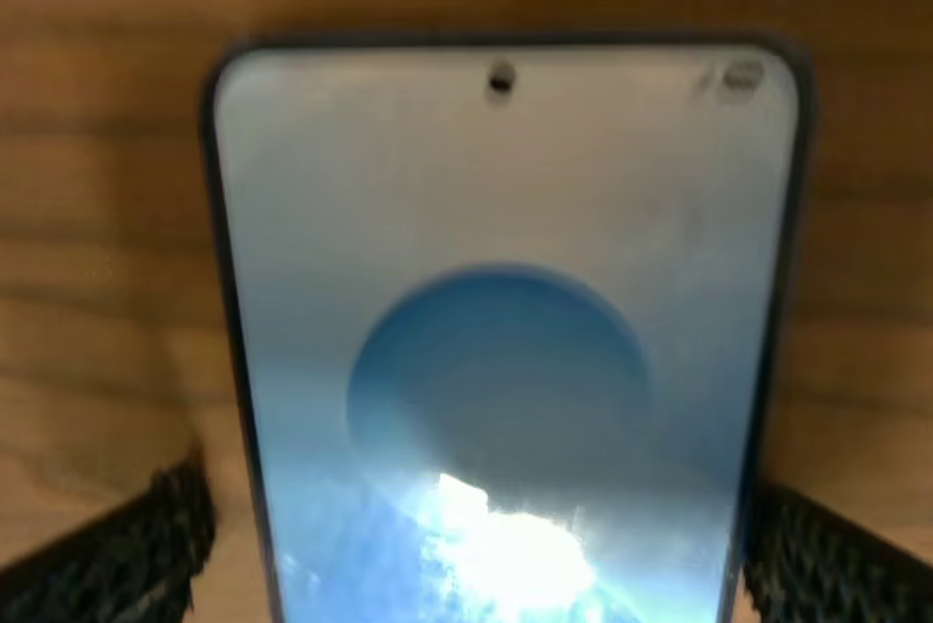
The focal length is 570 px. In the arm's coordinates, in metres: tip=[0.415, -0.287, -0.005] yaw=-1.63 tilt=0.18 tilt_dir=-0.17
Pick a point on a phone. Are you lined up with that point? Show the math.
Phone: at (505, 200)
Spot straight below the gripper: (471, 518)
Gap right in the image ≈ 0.003 m
Gap up in the image ≈ 0.053 m
Image right, in the arm's axes = (cos(yaw), sin(yaw)) = (cos(-1.63), sin(-1.63)) = (-0.059, -0.998)
Image up, in the arm's axes = (-sin(yaw), cos(yaw)) = (0.998, -0.059)
Move = gap right × image right + gap up × image up = 0.003 × (-0.059, -0.998) + 0.053 × (0.998, -0.059) = (0.053, -0.006) m
Goal = tip + move = (0.415, -0.287) + (0.053, -0.006) = (0.468, -0.293) m
Length of the move = √(0.053² + (-0.006)²) = 0.053 m
Lined up (within 0.02 m)? 0.053 ≥ 0.02, so no
